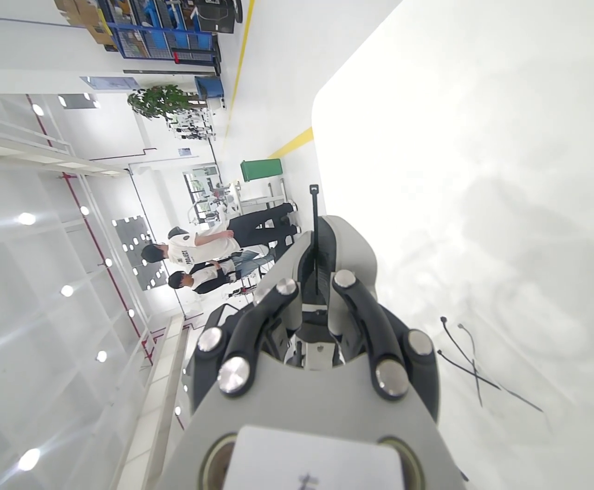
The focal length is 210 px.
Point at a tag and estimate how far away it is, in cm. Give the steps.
Pixel: (269, 458)
Opposite edges: (231, 457), (399, 457)
Span in pixels = 399 − 231 = 168 px
Real span ≈ 3.5 cm
Distance = focal length × real span ÷ span in pixels = 210 × 3.5 ÷ 168 = 4.4 cm
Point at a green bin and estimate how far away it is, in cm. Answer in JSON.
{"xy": [252, 169], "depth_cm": 246.5}
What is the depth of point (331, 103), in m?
0.349
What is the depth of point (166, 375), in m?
4.583
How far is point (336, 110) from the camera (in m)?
0.341
